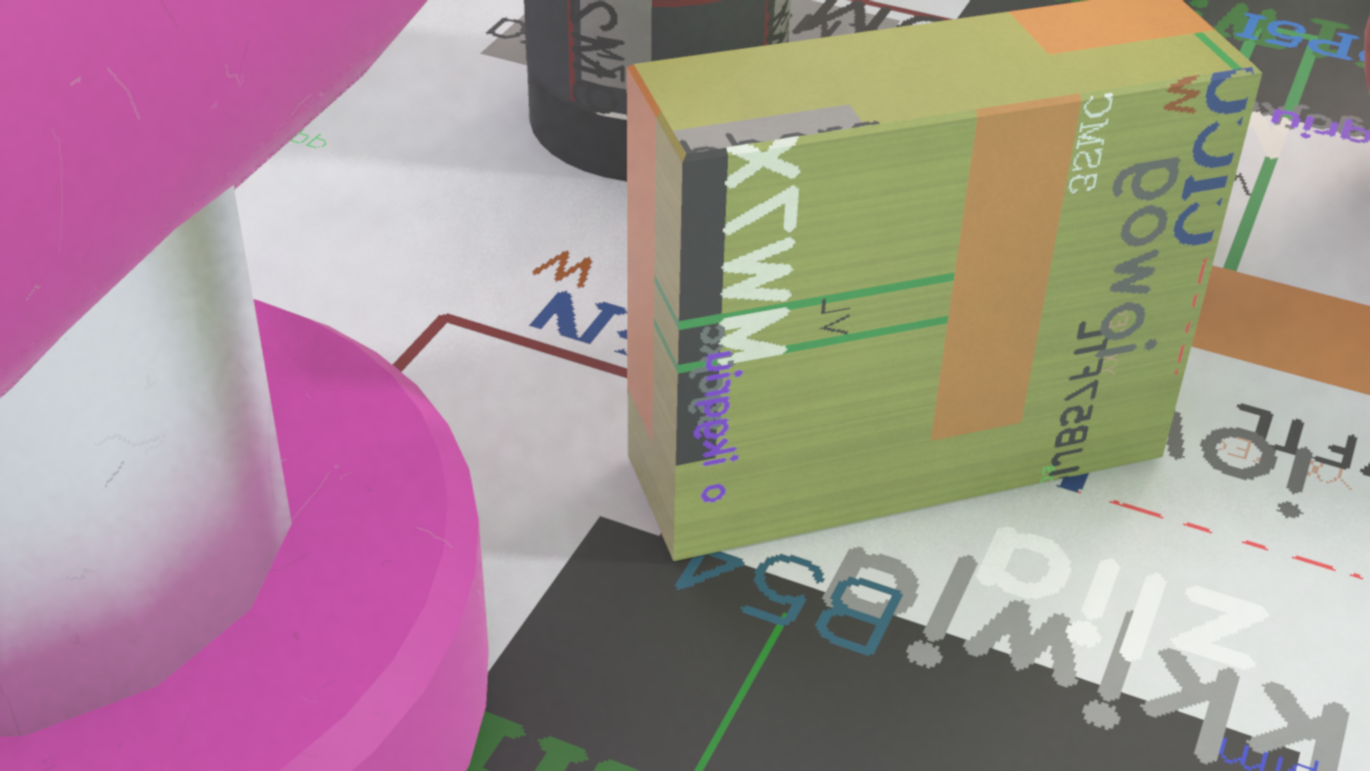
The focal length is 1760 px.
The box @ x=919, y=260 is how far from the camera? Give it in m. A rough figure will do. 0.26 m
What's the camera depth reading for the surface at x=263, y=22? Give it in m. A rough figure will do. 0.18 m
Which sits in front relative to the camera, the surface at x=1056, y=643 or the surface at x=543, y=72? the surface at x=1056, y=643
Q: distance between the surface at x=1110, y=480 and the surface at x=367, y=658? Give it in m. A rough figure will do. 0.14 m
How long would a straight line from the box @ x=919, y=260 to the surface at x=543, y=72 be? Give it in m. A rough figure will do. 0.13 m
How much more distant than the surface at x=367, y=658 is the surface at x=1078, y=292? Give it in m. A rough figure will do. 0.05 m
